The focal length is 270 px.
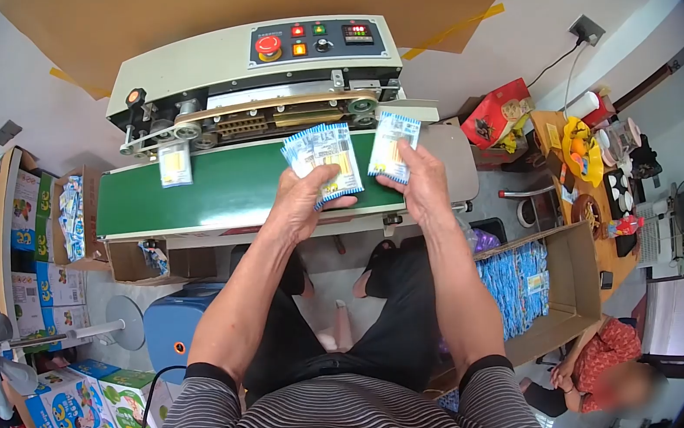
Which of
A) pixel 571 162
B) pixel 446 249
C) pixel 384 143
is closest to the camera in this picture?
pixel 446 249

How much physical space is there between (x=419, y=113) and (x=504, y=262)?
0.572m

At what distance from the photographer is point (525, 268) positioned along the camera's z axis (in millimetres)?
761

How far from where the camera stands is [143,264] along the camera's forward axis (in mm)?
782

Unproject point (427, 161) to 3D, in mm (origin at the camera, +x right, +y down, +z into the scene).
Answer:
(128, -77, 378)

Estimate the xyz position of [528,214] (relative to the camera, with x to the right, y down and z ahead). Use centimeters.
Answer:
(98.6, 1.3, 115.9)

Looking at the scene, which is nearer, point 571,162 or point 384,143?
point 384,143

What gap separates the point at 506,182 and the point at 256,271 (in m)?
1.334

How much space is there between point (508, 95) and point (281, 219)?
3.270ft

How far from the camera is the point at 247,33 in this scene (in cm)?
36.3

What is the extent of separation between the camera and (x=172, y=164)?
400mm

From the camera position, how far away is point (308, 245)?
1.568m

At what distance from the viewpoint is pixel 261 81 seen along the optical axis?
0.368 m

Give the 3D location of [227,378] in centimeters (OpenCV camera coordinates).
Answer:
(-14.4, 21.5, 27.3)

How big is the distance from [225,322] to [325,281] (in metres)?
0.765

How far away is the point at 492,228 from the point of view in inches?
35.07

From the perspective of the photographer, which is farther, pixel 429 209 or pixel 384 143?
pixel 384 143

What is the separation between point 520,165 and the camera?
1.197 m

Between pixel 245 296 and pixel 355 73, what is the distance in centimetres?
37.3

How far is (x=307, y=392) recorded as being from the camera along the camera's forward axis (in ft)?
1.060

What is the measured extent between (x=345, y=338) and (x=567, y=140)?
92.8 cm

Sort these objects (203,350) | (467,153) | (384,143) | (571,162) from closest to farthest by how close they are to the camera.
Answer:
(203,350), (384,143), (467,153), (571,162)
